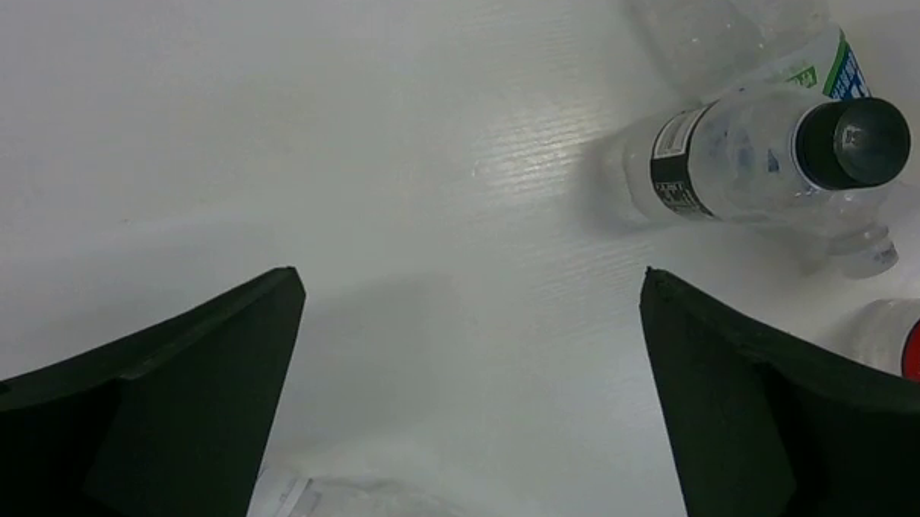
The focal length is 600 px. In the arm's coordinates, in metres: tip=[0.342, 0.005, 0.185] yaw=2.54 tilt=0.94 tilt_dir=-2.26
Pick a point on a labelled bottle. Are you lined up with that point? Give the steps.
Labelled bottle: at (917, 341)
Where the gripper would land if lowered straight down: (443, 263)
Gap right in the image ≈ 0.254 m
Gap up in the image ≈ -0.045 m
Image right, in the arm's axes = (cos(yaw), sin(yaw)) = (cos(2.54), sin(2.54)) = (-0.824, 0.566)
Image up, in the arm's axes = (-sin(yaw), cos(yaw)) = (-0.566, -0.824)
Move = gap right × image right + gap up × image up = 0.254 × (-0.824, 0.566) + (-0.045) × (-0.566, -0.824) = (-0.184, 0.181) m
Target = tip + move = (0.342, 0.005) + (-0.184, 0.181) = (0.158, 0.186) m
Length of the move = √((-0.184)² + 0.181²) = 0.258 m
Lined up (within 0.02 m)? 0.258 ≥ 0.02, so no
